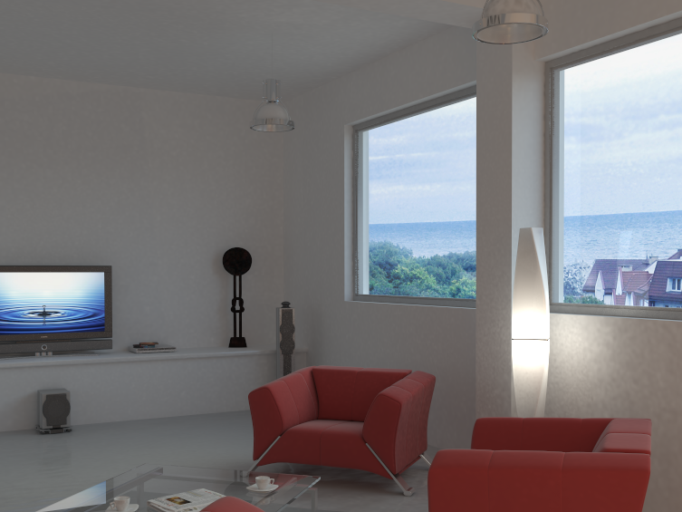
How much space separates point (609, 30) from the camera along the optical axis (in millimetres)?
5218

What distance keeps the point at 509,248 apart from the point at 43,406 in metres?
4.50

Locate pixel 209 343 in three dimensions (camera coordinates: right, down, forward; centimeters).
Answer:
(-150, 100, 910)

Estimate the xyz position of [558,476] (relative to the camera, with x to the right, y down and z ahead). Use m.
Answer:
(0.90, 0.91, 3.31)

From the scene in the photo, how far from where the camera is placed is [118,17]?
639 centimetres

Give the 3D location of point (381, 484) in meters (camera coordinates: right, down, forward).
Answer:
(0.29, 1.60, 5.59)

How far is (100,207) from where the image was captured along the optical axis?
28.1 ft

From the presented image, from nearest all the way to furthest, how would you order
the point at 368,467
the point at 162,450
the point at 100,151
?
the point at 368,467 → the point at 162,450 → the point at 100,151

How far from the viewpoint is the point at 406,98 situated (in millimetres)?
7276

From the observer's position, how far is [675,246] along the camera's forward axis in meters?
4.89

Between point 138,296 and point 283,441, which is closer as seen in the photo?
point 283,441

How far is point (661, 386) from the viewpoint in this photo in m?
4.80

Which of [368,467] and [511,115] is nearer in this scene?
[368,467]

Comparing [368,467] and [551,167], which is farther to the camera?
[551,167]

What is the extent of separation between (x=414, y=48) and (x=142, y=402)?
436cm

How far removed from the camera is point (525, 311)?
5211 millimetres

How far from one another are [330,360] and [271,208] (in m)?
2.06

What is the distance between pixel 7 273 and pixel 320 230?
3205 millimetres

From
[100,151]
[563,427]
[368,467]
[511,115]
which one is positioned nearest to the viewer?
[563,427]

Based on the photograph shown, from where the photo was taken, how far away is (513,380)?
17.2ft

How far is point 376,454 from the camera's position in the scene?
17.6 ft

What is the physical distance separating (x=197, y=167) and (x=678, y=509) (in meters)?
6.20

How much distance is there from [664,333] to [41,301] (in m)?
5.89
